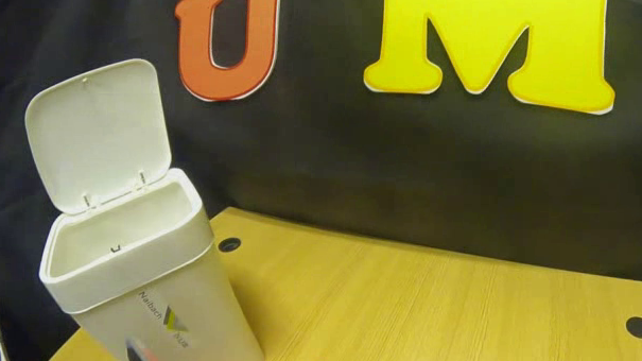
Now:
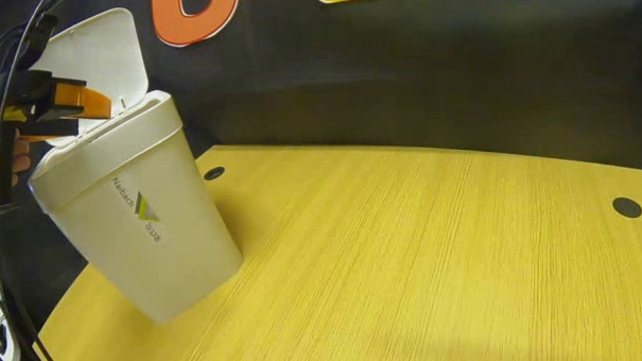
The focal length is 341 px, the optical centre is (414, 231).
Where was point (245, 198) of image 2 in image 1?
[264, 284]
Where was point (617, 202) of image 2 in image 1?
[630, 322]
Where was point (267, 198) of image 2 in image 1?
[289, 290]
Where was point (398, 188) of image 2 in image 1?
[423, 296]
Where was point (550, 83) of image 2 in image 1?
[589, 204]
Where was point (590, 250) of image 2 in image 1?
out of view
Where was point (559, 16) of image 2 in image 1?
[615, 140]
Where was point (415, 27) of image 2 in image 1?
[463, 130]
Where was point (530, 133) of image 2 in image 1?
[558, 247]
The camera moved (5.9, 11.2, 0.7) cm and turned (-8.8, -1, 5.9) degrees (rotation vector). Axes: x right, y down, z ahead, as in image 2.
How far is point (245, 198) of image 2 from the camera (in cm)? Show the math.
In image 1: (264, 284)
Lens distortion: too large to triangulate
Estimated depth ≈ 57.2 cm
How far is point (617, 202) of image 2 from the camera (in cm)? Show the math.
In image 1: (630, 322)
Lens distortion: too large to triangulate
Estimated depth ≈ 49.2 cm
